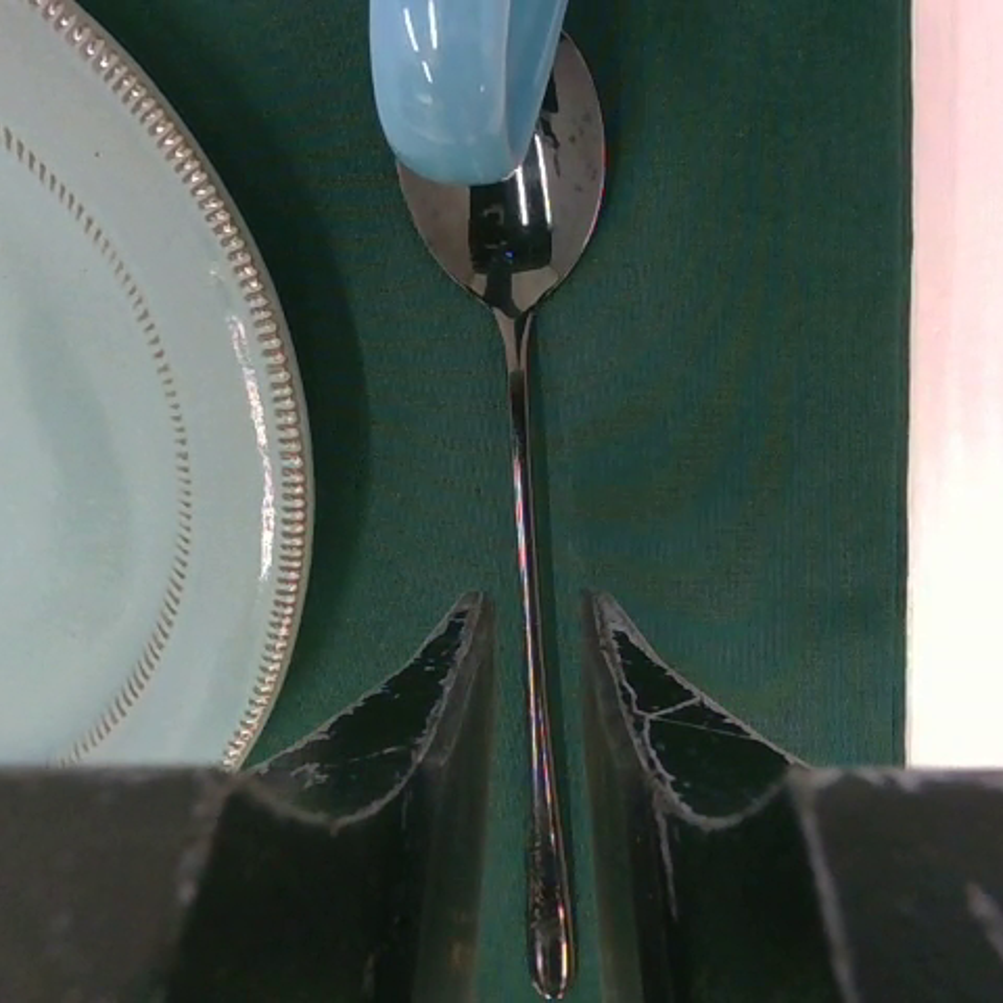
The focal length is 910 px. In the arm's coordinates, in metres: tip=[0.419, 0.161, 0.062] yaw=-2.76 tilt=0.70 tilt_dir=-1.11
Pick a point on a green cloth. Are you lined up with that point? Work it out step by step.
Green cloth: at (721, 350)
Going straight down, the gripper lands at: (549, 544)
Offset right in the picture ~ 0.035 m
Offset up in the picture ~ 0.041 m
Picture right, in the arm's axes = (cos(yaw), sin(yaw)) = (cos(-2.76), sin(-2.76)) = (-0.928, -0.372)
Picture up, in the arm's axes = (-sin(yaw), cos(yaw)) = (0.372, -0.928)
Move = offset right * picture right + offset up * picture up = 0.035 * (-0.928, -0.372) + 0.041 * (0.372, -0.928) = (-0.017, -0.051) m
New position = tip + move = (0.419, 0.161) + (-0.017, -0.051) = (0.402, 0.110) m
Distance to move = sqrt((-0.017)**2 + (-0.051)**2) = 0.054 m
Lined up (within 0.02 m)? 0.054 >= 0.02, so no
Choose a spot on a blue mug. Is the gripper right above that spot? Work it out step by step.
Blue mug: at (458, 51)
Going straight down, the gripper lands at: (549, 544)
Offset right in the picture ~ -0.005 m
Offset up in the picture ~ 0.076 m
Picture right, in the arm's axes = (cos(yaw), sin(yaw)) = (cos(-2.76), sin(-2.76)) = (-0.928, -0.372)
Picture up, in the arm's axes = (-sin(yaw), cos(yaw)) = (0.372, -0.928)
Move = offset right * picture right + offset up * picture up = -0.005 * (-0.928, -0.372) + 0.076 * (0.372, -0.928) = (0.033, -0.069) m
New position = tip + move = (0.419, 0.161) + (0.033, -0.069) = (0.452, 0.092) m
Distance to move = sqrt(0.033**2 + (-0.069)**2) = 0.076 m
Lined up (within 0.02 m)? 0.076 >= 0.02, so no
